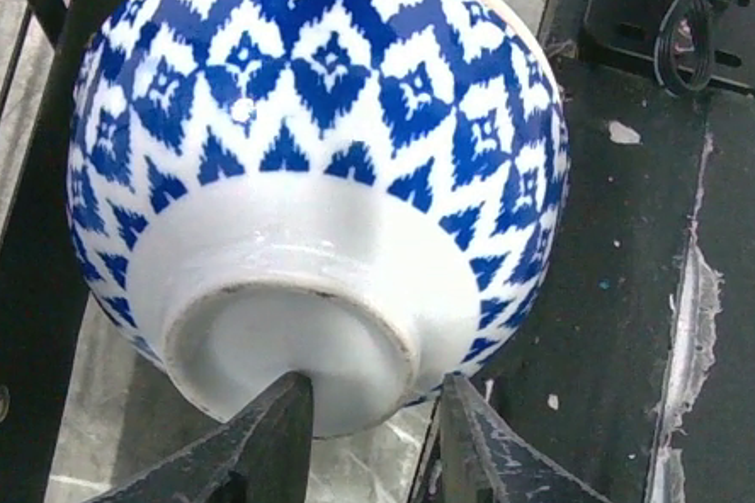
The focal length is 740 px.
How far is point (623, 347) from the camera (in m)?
0.224
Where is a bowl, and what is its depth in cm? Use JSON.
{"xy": [318, 174], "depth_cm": 12.2}
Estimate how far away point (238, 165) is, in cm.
12.2
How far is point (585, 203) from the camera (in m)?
0.244
